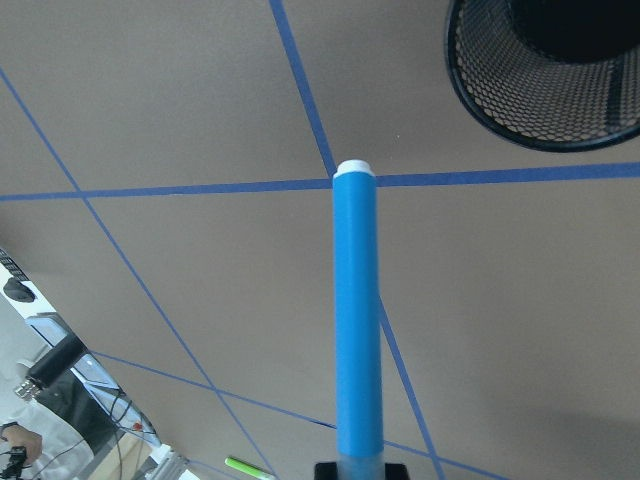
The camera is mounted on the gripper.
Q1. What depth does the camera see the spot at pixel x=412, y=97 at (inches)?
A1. That's 12.2 in.

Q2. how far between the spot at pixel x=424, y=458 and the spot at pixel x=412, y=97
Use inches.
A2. roughly 19.1 in

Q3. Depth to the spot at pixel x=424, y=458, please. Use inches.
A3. I'd estimate 23.6 in.

